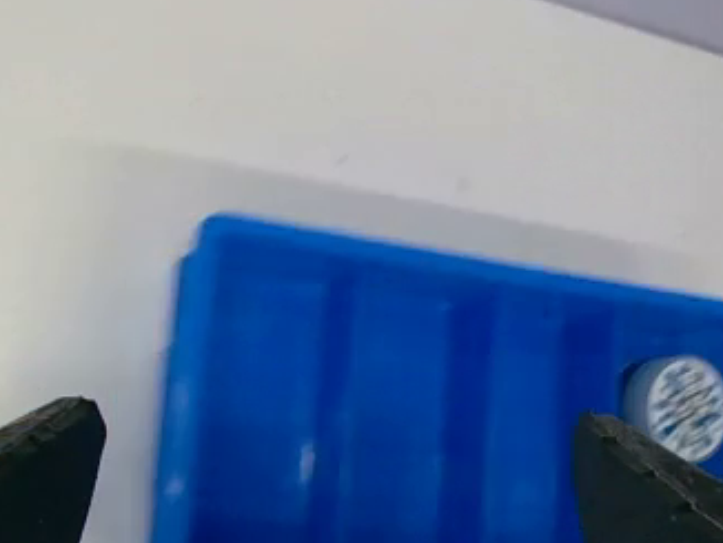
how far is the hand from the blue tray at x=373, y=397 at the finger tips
36.0cm
